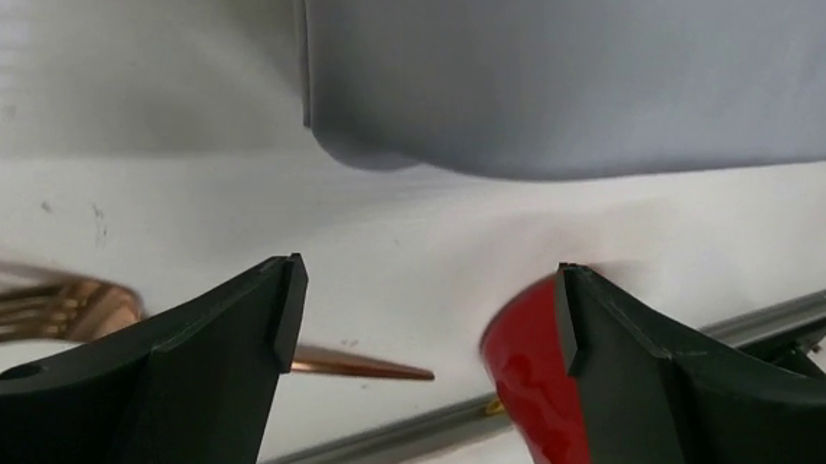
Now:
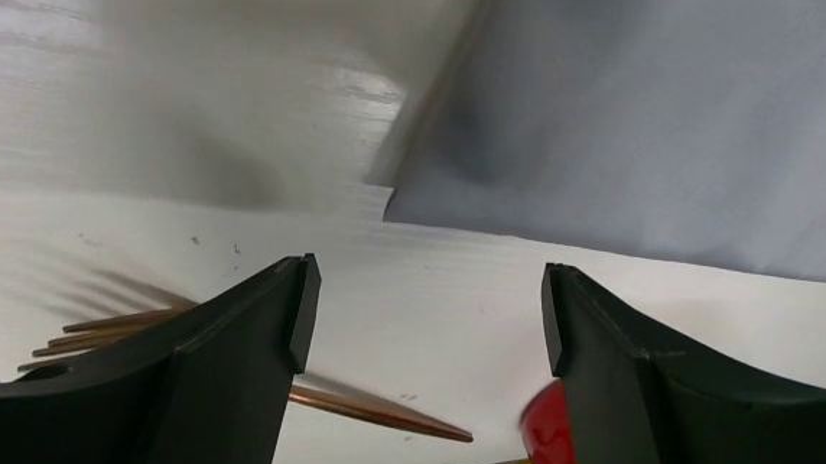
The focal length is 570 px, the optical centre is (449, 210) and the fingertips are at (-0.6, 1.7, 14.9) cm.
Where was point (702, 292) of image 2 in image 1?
[648, 194]
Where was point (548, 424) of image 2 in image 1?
[503, 350]
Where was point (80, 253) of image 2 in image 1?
out of view
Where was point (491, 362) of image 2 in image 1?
[428, 294]
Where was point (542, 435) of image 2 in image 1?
[499, 362]
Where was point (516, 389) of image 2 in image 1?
[465, 320]
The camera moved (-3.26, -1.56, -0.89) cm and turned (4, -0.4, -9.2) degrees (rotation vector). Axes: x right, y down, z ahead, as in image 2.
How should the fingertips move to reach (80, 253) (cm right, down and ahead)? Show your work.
In image 1: out of view, so can't triangulate
Estimated depth: about 14.5 cm
Right of the camera = (x - centre x) * depth / focal length = (80 - 449) * 14.5 / 570 = -9.4 cm
Down from the camera = (y - centre y) * depth / focal length = (253 - 210) * 14.5 / 570 = 1.1 cm
Offset = (right, down, depth) - fingertips = (-9.4, 1.1, 14.5) - (-0.6, 1.7, 14.9) = (-8.8, -0.6, -0.4) cm
If I closed now, would that point be between the fingertips? no
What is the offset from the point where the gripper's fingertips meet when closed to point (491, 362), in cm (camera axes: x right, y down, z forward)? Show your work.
In image 1: (428, 294)
Lens distortion: small
With the camera's turn undone = (428, 294) rotated by (-4, 0.4, 9.2) degrees = (415, 331)
Shift in x = 415 - 491 = -76 px
Pixels from centre = 415 - 449 = -34 px
Depth = (focal length * move right - pixels from centre * move ahead) / shift = (570 * (-3.26) - (-34) * (-0.89)) / (-76) = (-1858.2 - 30.26) / (-76) = -1888.46 / (-76) = 24.8 cm
Right of the camera = (x - centre x) * depth / focal length = (491 - 449) * 24.8 / 570 = 1.8 cm
Down from the camera = (y - centre y) * depth / focal length = (362 - 210) * 24.8 / 570 = 6.6 cm
Offset = (right, down, depth) - fingertips = (1.8, 6.6, 24.8) - (-0.6, 1.7, 14.9) = (2.4, 4.9, 9.9) cm
If I closed now, would that point be between the fingertips? no
